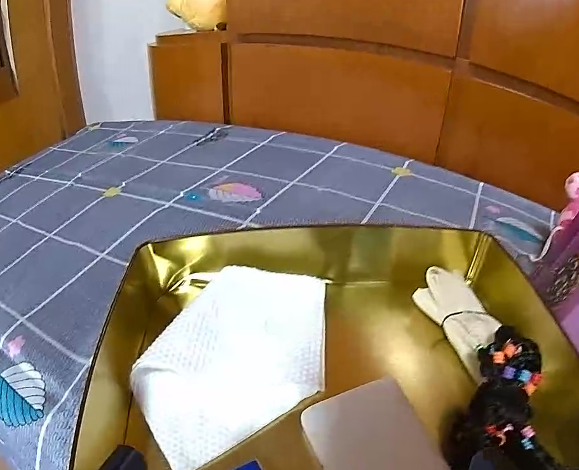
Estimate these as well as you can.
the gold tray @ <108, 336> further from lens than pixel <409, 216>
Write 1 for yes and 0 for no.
0
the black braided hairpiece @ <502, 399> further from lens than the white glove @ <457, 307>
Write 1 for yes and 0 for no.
0
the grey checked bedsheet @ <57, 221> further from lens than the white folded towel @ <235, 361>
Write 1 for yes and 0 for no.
1
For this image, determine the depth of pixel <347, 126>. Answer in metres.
0.590 m
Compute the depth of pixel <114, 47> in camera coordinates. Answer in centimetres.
139.9 cm
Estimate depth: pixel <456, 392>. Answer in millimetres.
212 mm
